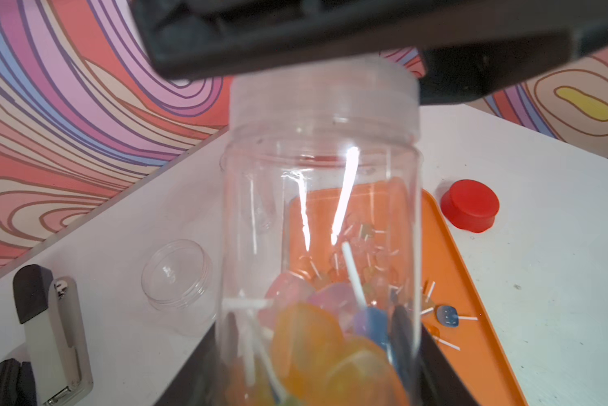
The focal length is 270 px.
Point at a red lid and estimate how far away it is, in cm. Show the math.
Pixel: (469, 205)
Edge pixels: (459, 229), (479, 182)
Size in pixels = sqrt((479 - 459)^2 + (229 - 182)^2) = 51 px
True size: about 7.2 cm
Distance from the camera = focal length * true size / size in pixels = 270 * 7.2 / 51 = 38.1 cm
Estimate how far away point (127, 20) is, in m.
0.398
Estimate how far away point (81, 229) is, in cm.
42.2
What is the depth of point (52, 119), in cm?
38.2
